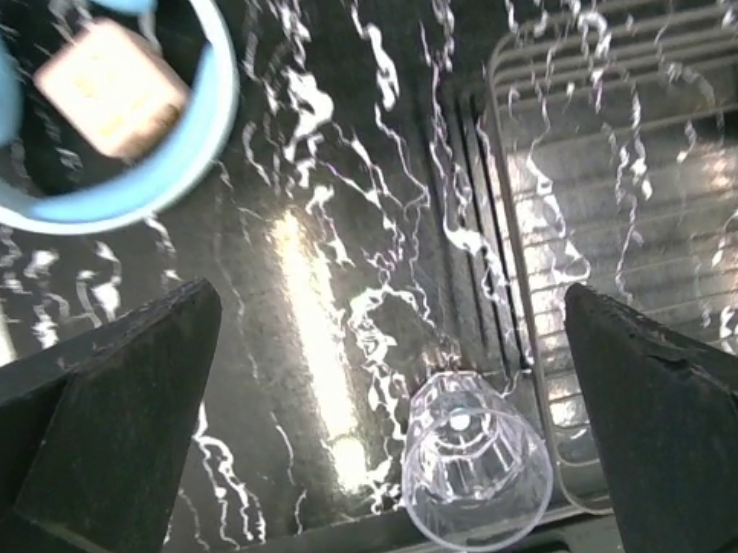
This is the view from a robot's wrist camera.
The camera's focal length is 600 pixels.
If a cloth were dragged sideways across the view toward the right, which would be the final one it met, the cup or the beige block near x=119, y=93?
the cup
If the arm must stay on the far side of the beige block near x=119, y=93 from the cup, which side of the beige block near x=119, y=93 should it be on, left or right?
left
